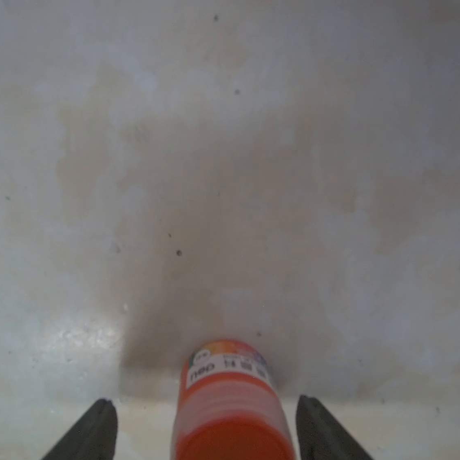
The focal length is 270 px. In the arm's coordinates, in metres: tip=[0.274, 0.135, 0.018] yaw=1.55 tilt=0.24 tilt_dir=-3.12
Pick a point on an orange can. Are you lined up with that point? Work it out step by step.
Orange can: at (231, 431)
Spot straight below the gripper: (209, 402)
Gap right in the picture ≈ 0.005 m
Gap up in the picture ≈ 0.010 m (measured in the arm's xy plane; from this camera angle, the point appears below the landing spot)
Picture right, in the arm's axes = (cos(yaw), sin(yaw)) = (cos(1.55), sin(1.55)) = (0.021, 1.000)
Picture up, in the arm's axes = (-sin(yaw), cos(yaw)) = (-1.000, 0.021)
Move = gap right × picture right + gap up × picture up = 0.005 × (0.021, 1.000) + 0.010 × (-1.000, 0.021) = (-0.010, 0.005) m
New position = tip + move = (0.274, 0.135) + (-0.010, 0.005) = (0.264, 0.140) m
Distance to move = √((-0.010)² + 0.005²) = 0.011 m
Lined up (within 0.02 m)? 0.011 < 0.02, so yes
